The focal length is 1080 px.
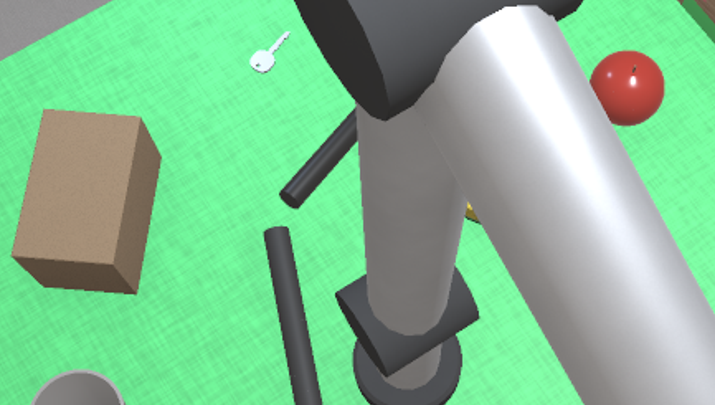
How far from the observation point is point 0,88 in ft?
3.69

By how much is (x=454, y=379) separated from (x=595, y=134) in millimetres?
619

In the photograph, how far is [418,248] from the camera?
58.7cm

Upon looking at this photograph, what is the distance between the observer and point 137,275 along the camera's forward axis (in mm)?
1032

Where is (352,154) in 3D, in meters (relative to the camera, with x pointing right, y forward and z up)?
(-0.005, 1.081, 0.048)

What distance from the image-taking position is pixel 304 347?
984mm

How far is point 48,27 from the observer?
204.8cm

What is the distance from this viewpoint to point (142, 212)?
40.72 inches

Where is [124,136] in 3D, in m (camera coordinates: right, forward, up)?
(-0.211, 0.998, 0.060)

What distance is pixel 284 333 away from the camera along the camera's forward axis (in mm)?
992

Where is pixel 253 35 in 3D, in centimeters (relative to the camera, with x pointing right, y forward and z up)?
(-10.7, 113.7, 17.3)

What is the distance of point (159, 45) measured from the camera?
3.731 feet

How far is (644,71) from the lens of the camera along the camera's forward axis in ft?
3.37

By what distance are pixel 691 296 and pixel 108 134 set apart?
723 mm
